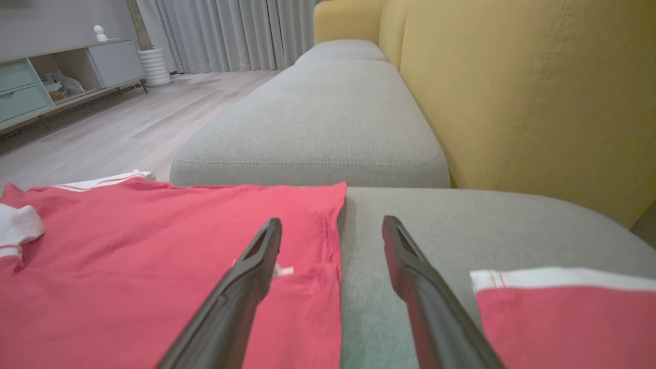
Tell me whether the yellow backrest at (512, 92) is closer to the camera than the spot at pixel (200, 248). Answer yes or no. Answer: no
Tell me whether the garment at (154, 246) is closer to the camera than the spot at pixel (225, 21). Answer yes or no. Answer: yes
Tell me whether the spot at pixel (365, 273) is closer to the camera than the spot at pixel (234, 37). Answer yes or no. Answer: yes
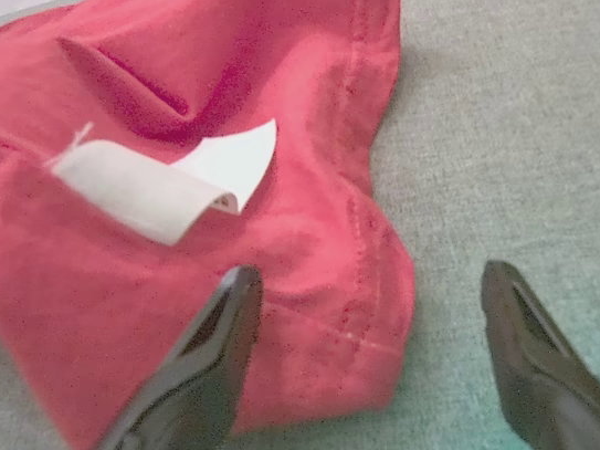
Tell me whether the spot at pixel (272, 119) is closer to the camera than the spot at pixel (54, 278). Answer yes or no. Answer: no
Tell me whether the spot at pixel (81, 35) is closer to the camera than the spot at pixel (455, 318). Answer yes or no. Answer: no
